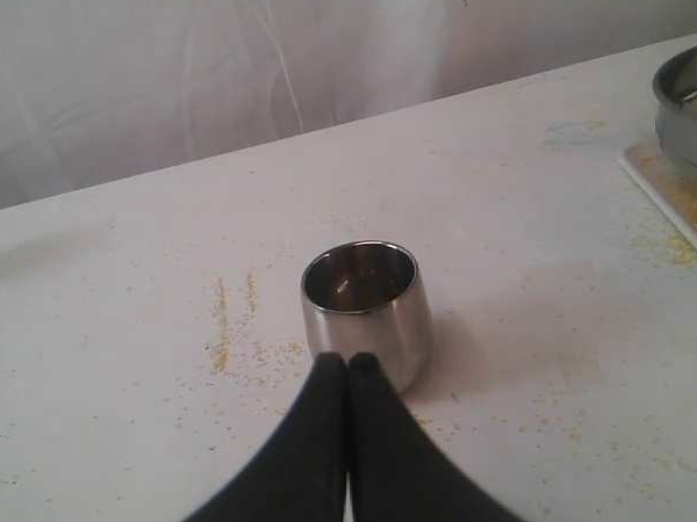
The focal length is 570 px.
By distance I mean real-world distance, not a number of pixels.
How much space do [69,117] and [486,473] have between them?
2.226ft

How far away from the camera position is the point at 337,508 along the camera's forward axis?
0.227 ft

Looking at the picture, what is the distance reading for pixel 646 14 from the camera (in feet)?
2.591

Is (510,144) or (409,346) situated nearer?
(409,346)

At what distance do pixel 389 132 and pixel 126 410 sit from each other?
436 millimetres

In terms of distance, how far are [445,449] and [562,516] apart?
61 mm

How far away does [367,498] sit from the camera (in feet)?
0.235

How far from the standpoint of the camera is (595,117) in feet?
1.979

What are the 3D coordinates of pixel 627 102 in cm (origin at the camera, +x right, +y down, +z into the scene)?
(30.0, -17.0, 61.9)

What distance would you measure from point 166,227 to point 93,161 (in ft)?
0.903

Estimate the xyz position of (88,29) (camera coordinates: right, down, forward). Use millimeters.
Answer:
(-310, -277, 677)

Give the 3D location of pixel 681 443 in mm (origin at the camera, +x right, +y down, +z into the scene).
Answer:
(160, 88, 284)

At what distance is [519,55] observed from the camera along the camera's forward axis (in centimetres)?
78.6

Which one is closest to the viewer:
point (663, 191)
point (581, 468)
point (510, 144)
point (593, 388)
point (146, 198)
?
point (581, 468)

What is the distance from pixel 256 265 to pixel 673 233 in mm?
316

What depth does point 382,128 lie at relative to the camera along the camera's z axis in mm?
687

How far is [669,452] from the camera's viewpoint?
28.1 cm

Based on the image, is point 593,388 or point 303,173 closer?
point 593,388

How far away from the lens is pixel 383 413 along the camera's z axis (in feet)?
0.298

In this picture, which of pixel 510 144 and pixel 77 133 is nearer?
pixel 510 144

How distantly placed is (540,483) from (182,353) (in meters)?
0.244

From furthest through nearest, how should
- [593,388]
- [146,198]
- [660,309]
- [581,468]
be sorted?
[146,198] → [660,309] → [593,388] → [581,468]

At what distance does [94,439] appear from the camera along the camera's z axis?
1.163 ft
